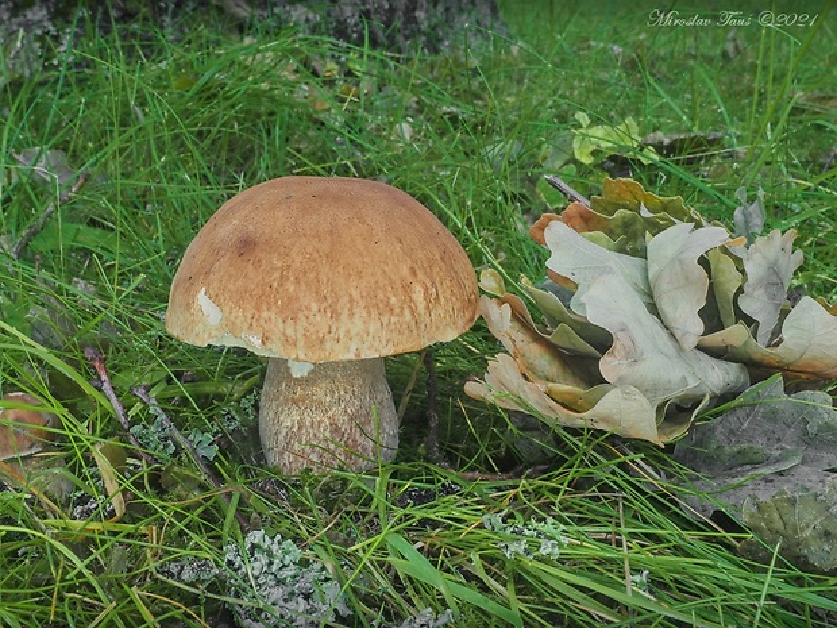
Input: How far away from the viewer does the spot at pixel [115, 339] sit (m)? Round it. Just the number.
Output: 0.49
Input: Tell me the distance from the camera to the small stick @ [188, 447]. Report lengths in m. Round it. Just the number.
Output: 0.43
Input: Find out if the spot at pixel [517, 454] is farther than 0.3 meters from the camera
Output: Yes
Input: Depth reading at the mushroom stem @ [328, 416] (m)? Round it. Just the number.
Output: 0.45
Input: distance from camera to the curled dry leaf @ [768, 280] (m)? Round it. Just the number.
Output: 0.42
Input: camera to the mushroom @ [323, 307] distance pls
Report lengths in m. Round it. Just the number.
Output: 0.39
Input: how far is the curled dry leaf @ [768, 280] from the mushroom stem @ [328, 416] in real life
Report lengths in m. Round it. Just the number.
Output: 0.18
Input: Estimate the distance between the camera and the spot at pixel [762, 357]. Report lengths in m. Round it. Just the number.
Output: 0.42
